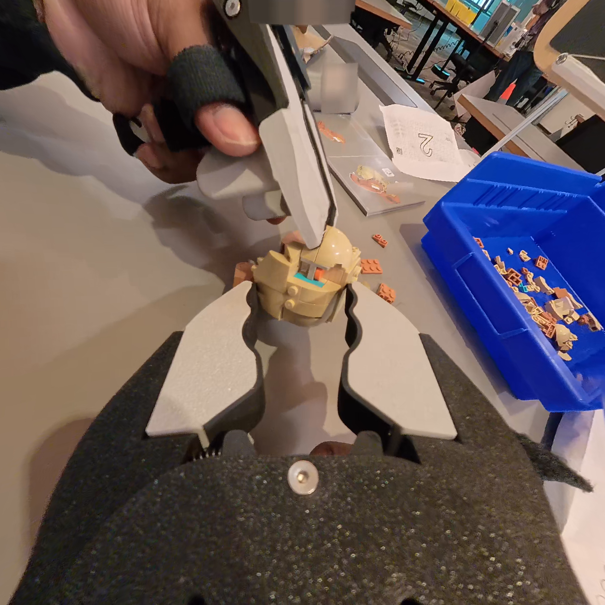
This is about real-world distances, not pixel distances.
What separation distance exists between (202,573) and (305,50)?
56.0 cm

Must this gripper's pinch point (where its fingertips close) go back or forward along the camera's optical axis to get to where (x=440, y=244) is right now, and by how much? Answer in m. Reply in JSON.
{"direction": "forward", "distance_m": 0.116}

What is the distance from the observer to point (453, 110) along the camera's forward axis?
12.535 ft

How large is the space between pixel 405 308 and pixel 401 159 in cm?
27.4

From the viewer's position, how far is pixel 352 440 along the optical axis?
162mm

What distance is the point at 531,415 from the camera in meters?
0.230

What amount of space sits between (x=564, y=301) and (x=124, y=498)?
0.473 metres

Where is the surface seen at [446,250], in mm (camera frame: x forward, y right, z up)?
(256, 145, 52)

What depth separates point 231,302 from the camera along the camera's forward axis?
10.7 centimetres

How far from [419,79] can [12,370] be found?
5.578 meters

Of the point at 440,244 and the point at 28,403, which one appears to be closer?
the point at 28,403

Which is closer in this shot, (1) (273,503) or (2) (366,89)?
(1) (273,503)

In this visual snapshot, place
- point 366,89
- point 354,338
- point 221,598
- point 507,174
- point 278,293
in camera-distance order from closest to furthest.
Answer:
point 221,598 → point 354,338 → point 278,293 → point 507,174 → point 366,89

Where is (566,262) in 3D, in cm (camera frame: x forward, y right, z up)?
(38.0, 39.6, 6.1)

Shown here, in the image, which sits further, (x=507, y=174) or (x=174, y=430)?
(x=507, y=174)

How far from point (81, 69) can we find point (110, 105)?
18mm

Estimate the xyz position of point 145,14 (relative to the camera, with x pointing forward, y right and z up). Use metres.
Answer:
(0.104, -0.064, 0.118)

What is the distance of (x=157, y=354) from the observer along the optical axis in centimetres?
8.1

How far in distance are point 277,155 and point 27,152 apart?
0.657ft

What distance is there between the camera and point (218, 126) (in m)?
0.105

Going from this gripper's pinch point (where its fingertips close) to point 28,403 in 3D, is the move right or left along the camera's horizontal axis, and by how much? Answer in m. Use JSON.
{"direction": "left", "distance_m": 0.127}

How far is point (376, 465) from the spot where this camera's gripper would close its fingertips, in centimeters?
10.3

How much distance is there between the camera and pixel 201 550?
41mm

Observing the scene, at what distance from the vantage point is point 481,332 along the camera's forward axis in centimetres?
24.7

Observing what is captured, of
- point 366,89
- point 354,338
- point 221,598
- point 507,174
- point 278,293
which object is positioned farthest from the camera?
point 366,89

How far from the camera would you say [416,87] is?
375.5 cm

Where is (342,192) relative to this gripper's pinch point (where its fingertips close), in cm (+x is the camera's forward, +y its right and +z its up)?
(15.0, 4.6, 11.8)
